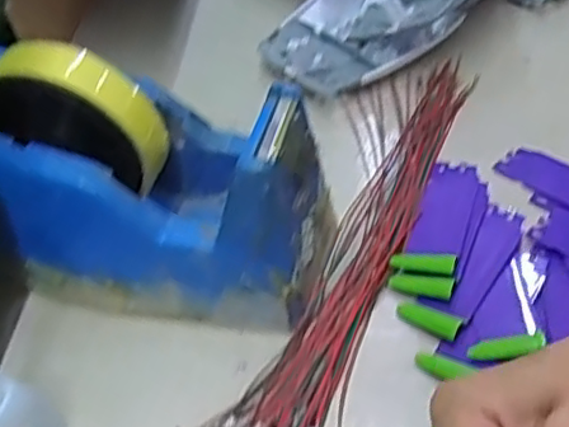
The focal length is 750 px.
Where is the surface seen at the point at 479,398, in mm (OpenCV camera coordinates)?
(61, 58, 233)

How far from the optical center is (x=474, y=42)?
45.1cm

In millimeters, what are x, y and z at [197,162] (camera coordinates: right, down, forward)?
(-41, -24, 355)

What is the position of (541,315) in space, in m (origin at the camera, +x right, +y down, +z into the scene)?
(0.112, 0.044, 0.322)

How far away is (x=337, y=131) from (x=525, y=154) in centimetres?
10.5

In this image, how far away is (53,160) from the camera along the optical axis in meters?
0.306

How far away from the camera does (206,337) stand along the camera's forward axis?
0.342m

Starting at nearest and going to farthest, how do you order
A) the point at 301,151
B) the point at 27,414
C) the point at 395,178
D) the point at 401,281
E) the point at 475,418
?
1. the point at 475,418
2. the point at 27,414
3. the point at 301,151
4. the point at 401,281
5. the point at 395,178

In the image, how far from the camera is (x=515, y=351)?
1.018 ft

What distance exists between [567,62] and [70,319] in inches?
12.71

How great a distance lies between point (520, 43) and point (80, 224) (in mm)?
294

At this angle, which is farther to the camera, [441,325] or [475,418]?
[441,325]

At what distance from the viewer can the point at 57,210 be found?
0.315 metres

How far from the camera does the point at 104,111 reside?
0.300 metres

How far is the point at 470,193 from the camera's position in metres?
0.375

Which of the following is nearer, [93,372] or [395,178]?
[93,372]

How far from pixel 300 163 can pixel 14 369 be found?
0.530 feet

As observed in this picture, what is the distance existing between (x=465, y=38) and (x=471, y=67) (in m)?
0.021

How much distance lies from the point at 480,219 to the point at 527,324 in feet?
0.211

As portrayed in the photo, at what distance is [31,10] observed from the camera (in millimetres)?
449

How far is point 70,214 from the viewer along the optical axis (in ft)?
1.036

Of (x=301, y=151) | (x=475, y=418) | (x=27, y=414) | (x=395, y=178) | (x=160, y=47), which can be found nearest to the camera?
(x=475, y=418)
